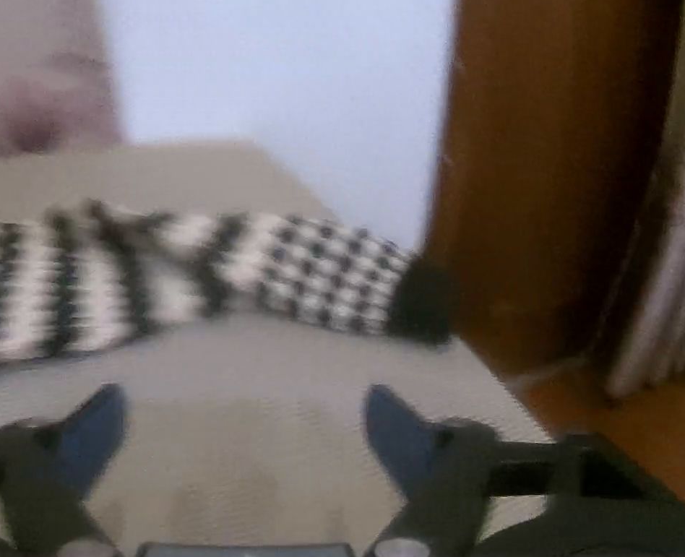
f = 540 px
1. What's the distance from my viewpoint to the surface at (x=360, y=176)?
approx. 25.0 inches
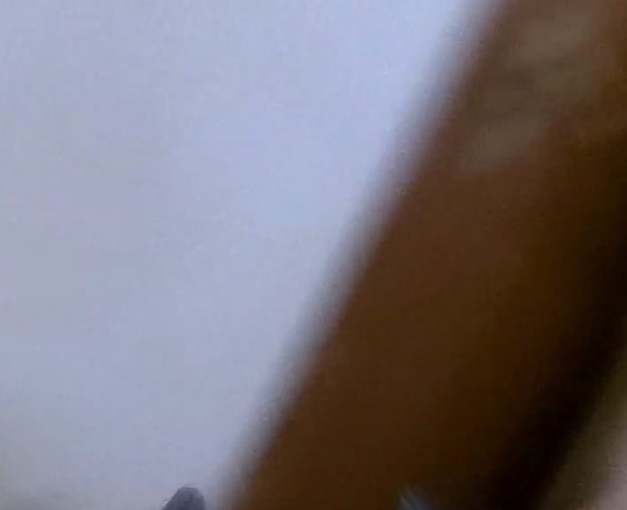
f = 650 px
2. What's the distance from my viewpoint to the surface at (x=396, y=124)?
approx. 17.7 inches
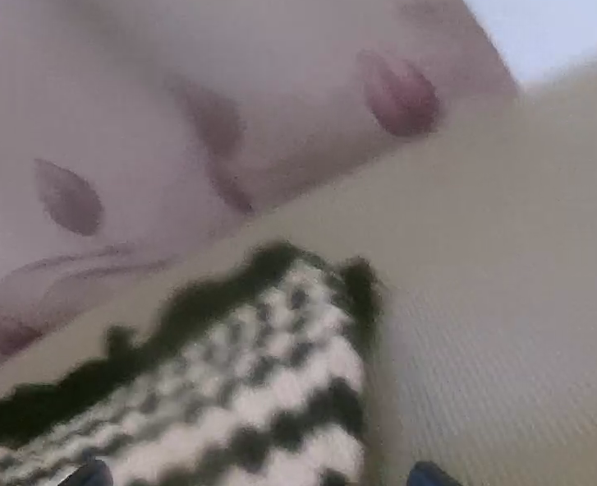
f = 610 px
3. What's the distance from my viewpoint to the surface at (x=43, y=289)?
approx. 21.7 inches
